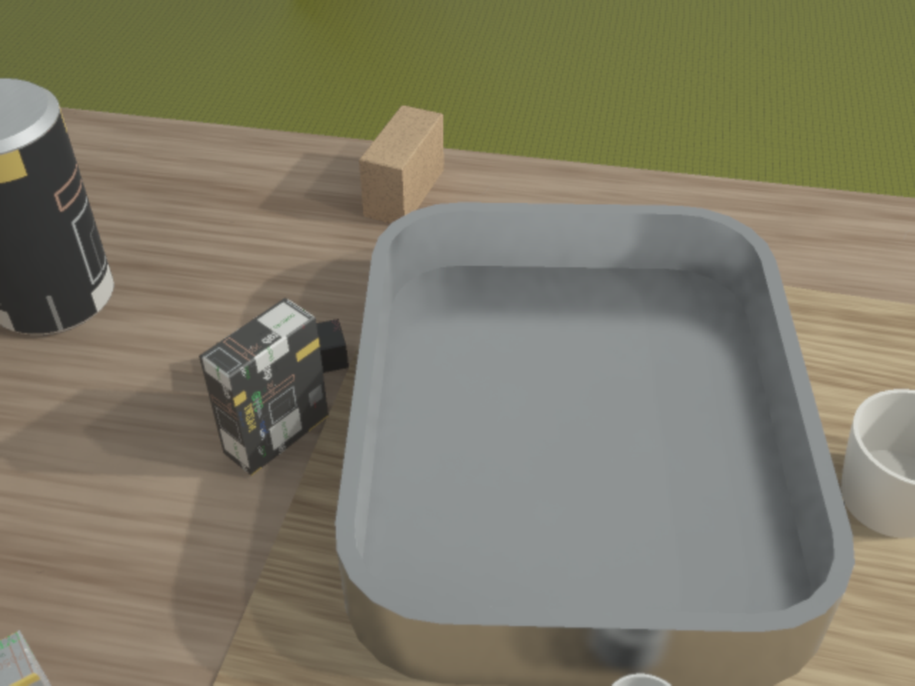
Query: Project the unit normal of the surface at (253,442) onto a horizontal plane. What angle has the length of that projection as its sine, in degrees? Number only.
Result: 90
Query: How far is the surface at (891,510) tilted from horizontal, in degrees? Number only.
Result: 83
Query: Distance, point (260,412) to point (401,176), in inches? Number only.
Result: 7.5
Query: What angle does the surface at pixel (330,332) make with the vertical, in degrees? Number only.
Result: 90
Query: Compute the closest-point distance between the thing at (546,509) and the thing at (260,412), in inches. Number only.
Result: 0.7
